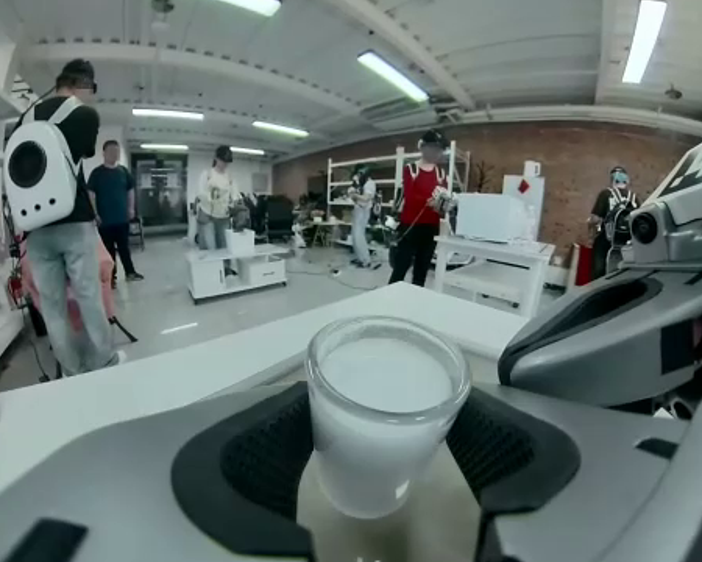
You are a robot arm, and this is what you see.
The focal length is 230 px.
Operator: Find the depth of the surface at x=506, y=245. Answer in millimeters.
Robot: 1073 millimeters
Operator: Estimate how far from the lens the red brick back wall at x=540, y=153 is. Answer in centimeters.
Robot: 255.7 centimeters
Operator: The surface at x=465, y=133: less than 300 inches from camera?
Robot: yes
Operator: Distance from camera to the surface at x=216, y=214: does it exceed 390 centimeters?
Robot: no
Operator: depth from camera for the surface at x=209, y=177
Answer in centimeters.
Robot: 230.7 centimeters
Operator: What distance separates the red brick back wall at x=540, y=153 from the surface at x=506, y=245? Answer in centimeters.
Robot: 300.5 centimeters
